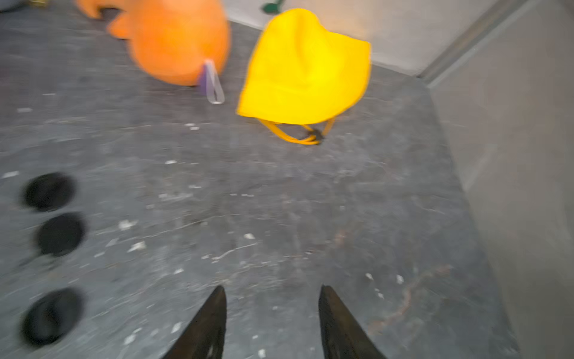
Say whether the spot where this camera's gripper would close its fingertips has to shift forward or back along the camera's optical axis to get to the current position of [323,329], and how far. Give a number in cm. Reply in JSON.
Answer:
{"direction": "back", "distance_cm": 2.4}

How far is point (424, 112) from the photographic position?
41.6 cm

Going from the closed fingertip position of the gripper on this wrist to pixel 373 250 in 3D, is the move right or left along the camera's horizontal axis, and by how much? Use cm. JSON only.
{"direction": "right", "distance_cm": 13.0}

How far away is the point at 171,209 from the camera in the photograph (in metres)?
0.217

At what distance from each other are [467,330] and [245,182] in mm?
351

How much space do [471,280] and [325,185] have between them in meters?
0.262

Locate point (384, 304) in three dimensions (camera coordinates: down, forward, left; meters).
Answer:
(0.144, 0.250, -0.135)

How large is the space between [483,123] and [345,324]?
51.2 cm

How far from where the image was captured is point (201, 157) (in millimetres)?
247

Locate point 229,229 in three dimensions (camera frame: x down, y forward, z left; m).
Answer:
(0.053, 0.228, 0.053)

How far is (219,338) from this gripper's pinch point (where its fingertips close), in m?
0.030

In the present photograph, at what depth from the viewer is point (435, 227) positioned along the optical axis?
317 mm

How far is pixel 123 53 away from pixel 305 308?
37.4 centimetres

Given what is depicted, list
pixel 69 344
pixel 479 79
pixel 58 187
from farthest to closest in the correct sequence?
pixel 479 79 → pixel 58 187 → pixel 69 344

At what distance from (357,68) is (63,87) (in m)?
0.408

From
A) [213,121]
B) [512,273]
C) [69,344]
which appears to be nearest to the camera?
[69,344]

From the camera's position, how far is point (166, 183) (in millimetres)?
225

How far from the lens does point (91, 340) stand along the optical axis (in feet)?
0.547

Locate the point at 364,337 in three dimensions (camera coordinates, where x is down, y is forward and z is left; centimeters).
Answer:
(4.1, 5.6, -2.5)

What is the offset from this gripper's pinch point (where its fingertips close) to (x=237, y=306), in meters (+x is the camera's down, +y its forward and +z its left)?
(0.069, 0.110, 0.040)

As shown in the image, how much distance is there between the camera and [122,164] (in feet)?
0.718

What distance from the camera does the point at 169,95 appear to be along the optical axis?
26.3 centimetres

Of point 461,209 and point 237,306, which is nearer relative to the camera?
point 237,306

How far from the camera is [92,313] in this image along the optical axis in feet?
0.564

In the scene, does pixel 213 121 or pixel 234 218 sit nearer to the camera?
pixel 234 218

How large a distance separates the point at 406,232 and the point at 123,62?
0.446m

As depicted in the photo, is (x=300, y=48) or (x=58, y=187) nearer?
(x=58, y=187)
